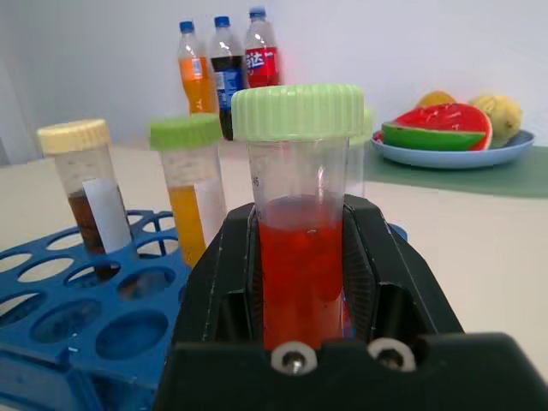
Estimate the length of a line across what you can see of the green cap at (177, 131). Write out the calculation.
Real size ≈ 3.4 cm
Edges: (151, 135), (220, 127)
Apparent size = √((220 − 151)² + (135 − 127)²) = 69 px
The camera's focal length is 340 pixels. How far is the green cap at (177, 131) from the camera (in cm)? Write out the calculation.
Distance = focal length × real size / apparent size = 340 × 3.4 / 69 = 16.8 cm
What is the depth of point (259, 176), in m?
0.085
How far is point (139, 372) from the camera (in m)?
0.117
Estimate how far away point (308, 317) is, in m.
0.093
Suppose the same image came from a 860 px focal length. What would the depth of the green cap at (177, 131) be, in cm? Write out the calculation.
Distance = focal length × real size / apparent size = 860 × 3.4 / 69 = 42.4 cm
